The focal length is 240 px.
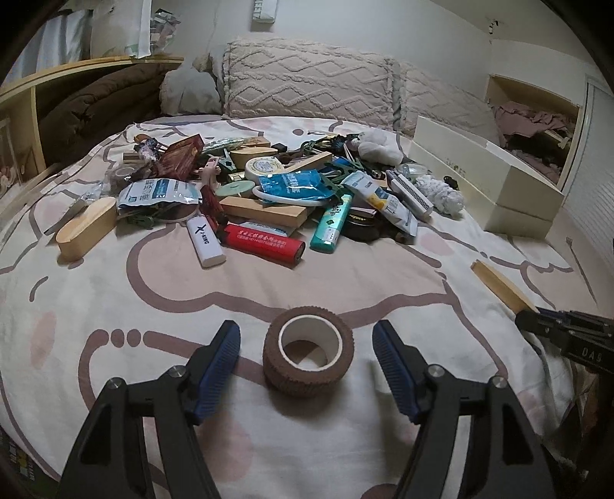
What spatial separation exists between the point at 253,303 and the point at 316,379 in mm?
73

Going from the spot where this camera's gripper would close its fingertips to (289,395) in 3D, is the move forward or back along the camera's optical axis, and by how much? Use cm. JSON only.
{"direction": "back", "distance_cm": 2.7}

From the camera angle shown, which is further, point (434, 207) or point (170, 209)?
point (434, 207)

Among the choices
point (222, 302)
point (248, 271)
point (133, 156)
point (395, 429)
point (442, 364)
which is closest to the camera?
point (395, 429)

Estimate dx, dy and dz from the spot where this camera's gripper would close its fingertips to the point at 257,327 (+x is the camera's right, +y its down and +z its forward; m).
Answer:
(-0.027, 0.003, 0.003)

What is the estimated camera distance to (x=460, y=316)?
0.497 ft

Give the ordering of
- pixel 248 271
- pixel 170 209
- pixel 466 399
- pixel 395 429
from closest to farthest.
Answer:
pixel 466 399
pixel 395 429
pixel 248 271
pixel 170 209

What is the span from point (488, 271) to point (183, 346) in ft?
0.875

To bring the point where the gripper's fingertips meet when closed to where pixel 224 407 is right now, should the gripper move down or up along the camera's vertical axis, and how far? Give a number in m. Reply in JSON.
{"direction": "down", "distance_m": 0.036}

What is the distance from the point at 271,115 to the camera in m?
0.723

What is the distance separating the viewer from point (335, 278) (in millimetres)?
171

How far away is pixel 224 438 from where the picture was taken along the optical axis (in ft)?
0.274

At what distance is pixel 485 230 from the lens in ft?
0.959

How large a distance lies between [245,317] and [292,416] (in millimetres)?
66

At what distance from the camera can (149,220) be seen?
0.191m

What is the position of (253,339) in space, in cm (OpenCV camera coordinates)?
(-2.9, 4.3, 12.6)

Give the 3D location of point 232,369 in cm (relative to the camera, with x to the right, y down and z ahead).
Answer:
(-3.7, 5.4, 10.8)

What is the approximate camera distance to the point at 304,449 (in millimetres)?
85

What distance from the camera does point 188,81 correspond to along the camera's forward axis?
0.622 metres

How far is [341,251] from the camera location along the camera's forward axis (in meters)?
0.203

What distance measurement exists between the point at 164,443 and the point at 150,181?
0.848 ft

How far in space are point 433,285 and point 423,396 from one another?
13.2 cm

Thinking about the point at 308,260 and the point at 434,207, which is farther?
the point at 434,207

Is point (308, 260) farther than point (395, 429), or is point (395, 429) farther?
point (308, 260)

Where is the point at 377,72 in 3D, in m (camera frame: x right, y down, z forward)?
(0.291, -0.764, 0.678)

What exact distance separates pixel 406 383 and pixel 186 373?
0.262ft

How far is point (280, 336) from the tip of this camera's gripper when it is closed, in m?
0.030
